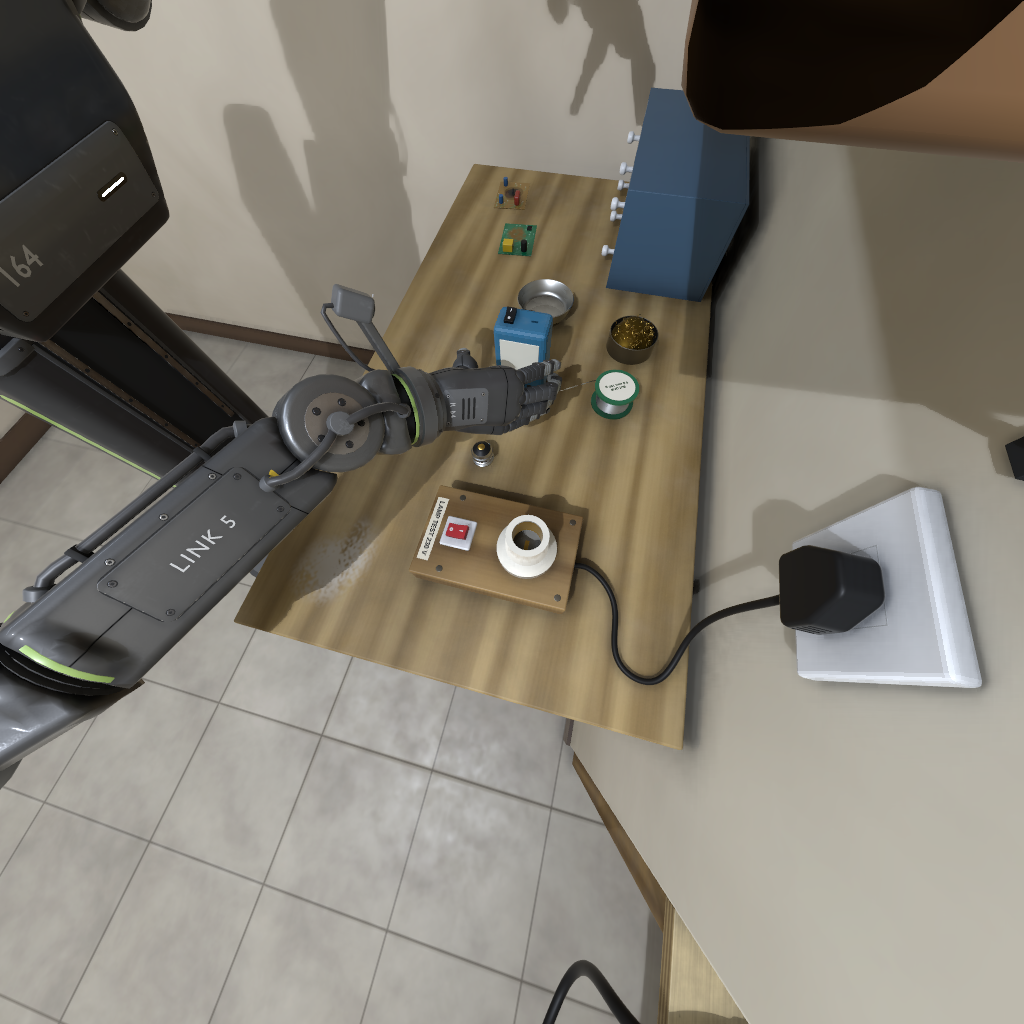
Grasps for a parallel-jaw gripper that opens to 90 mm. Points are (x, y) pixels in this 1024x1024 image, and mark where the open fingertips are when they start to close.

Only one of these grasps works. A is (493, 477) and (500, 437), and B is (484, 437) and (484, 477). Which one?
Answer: B

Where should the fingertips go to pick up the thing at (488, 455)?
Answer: [[464, 459], [501, 455]]

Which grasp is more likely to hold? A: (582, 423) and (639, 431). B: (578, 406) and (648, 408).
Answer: B

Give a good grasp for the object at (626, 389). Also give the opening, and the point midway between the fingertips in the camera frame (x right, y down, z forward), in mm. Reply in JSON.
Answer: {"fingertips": [[584, 391], [640, 407]], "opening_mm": 74, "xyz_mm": [129, -145, 470]}

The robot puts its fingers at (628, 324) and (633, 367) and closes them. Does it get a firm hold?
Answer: Yes

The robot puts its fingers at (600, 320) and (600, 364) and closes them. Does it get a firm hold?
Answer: No

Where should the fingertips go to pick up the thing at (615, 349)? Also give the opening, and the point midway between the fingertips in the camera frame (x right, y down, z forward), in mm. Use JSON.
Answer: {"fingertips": [[600, 336], [660, 351]], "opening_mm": 85, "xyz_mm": [162, -232, 504]}

